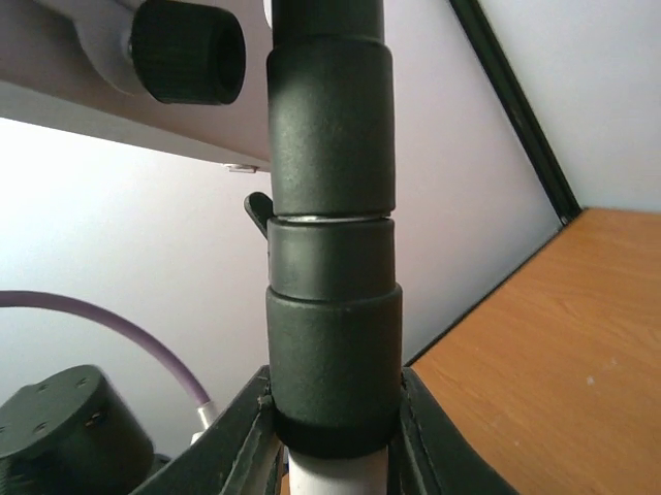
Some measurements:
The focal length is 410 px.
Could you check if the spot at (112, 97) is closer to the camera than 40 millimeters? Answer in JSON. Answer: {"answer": false}
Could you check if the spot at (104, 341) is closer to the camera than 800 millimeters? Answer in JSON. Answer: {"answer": true}
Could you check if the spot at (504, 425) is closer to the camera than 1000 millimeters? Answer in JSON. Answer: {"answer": true}
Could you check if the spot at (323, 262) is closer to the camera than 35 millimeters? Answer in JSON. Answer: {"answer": false}
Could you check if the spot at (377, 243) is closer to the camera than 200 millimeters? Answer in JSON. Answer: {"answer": true}
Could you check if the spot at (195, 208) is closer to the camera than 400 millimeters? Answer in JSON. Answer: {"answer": false}
